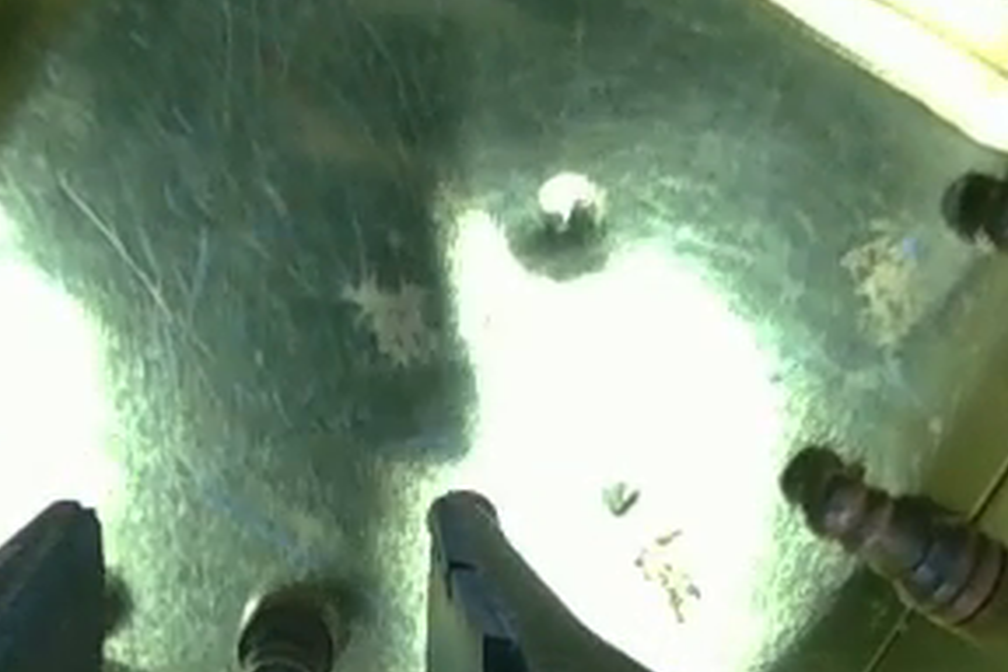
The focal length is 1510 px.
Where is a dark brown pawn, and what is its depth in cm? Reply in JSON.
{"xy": [918, 544], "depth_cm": 21.8}
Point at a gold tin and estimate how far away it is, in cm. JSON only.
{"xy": [414, 96], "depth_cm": 22.3}
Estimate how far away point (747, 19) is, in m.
0.219
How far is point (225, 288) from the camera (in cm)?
23.0
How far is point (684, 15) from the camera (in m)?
0.219
